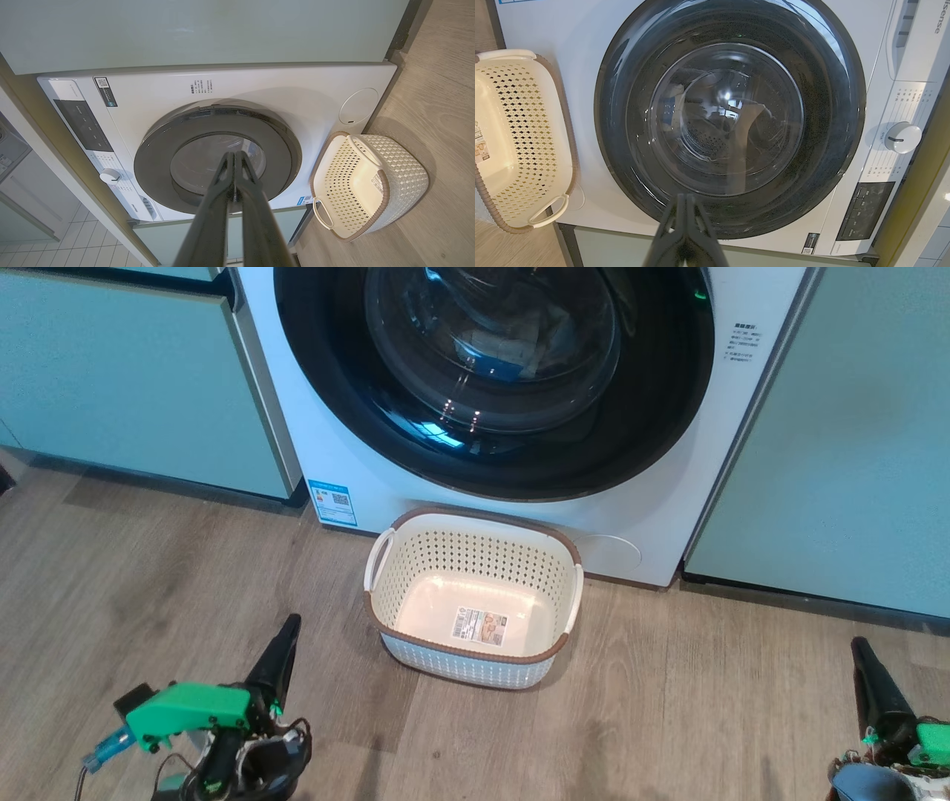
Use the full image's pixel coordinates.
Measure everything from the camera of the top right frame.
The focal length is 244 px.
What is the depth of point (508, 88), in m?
0.474
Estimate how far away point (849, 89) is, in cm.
36.7
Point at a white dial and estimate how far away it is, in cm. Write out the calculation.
Pixel: (902, 137)
Edge pixels: (887, 131), (919, 143)
Apparent size = sqrt((919 - 887)^2 + (143 - 131)^2) = 34 px
True size ≈ 5.6 cm
Depth = focal length * true size / apparent size = 244 * 5.6 / 34 = 40.2 cm
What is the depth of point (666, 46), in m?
0.410
